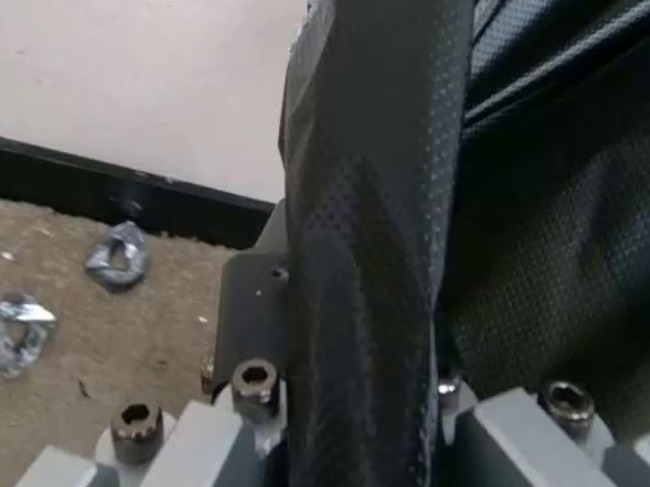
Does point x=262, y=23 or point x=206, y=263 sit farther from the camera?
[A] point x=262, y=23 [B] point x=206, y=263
B
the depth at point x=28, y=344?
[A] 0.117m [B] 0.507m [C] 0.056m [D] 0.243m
B
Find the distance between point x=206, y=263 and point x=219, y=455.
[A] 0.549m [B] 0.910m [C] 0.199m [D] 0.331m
A
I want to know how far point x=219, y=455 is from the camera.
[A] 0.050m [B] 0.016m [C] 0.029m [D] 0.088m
D
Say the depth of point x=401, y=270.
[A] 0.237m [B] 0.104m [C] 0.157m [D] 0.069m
B
